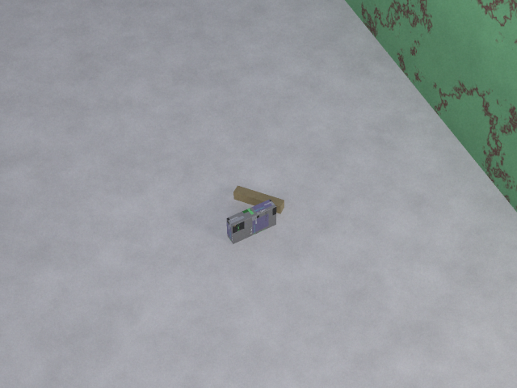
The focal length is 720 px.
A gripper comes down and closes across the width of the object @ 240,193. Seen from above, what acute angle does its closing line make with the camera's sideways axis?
66°
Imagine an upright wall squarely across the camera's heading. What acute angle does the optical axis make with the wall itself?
44°
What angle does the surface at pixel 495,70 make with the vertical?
0°
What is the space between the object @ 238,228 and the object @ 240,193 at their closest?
12 mm
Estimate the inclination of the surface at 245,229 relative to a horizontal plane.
90°
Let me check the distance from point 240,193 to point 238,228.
80 mm
